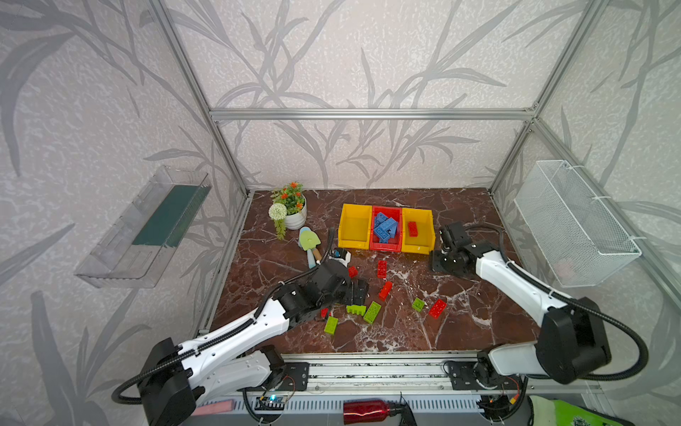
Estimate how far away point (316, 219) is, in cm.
112.5
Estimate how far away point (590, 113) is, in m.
0.77
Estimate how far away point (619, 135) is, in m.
0.68
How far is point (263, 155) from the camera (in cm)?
112.1
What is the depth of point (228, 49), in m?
0.81
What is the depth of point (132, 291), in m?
0.66
